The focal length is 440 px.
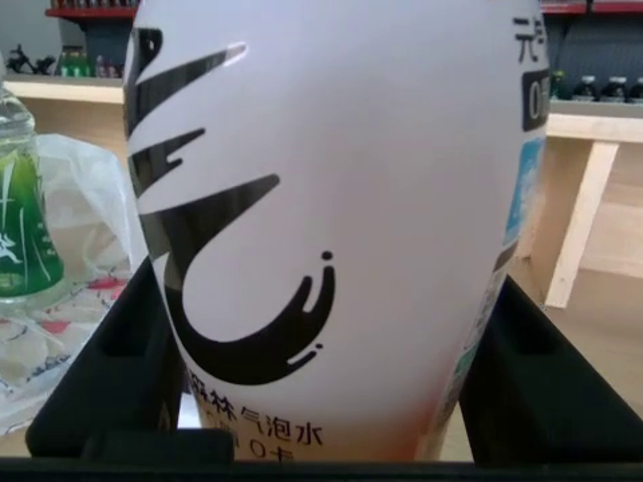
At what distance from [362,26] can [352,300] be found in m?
0.04

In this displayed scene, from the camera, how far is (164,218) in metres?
0.07

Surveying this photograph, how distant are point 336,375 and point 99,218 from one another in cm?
40.9

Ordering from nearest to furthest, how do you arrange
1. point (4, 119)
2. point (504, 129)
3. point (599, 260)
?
point (504, 129) < point (4, 119) < point (599, 260)

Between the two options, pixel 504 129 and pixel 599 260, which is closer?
pixel 504 129

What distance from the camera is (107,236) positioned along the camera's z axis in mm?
434

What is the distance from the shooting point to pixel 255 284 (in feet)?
0.21

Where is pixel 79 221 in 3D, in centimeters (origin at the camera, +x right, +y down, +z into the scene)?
(-24.3, -2.0, 42.0)

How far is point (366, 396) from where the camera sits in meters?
0.07

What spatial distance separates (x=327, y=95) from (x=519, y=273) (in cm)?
45.8

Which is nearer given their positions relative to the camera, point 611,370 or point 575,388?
point 575,388

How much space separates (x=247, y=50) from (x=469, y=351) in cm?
6.0

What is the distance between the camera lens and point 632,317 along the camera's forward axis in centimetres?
40.9

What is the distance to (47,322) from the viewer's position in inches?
13.51

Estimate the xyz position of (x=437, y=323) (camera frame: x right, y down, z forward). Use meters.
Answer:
(0.017, 0.013, 0.069)

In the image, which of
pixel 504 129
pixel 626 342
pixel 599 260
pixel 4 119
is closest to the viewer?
pixel 504 129

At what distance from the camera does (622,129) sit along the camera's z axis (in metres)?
0.35

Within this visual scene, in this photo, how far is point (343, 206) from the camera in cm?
5.8

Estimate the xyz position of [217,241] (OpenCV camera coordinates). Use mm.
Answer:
(-15, 0, 63)

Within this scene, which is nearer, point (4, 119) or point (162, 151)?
point (162, 151)

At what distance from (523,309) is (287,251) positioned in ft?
0.19

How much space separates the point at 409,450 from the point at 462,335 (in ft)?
0.09

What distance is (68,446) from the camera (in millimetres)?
60
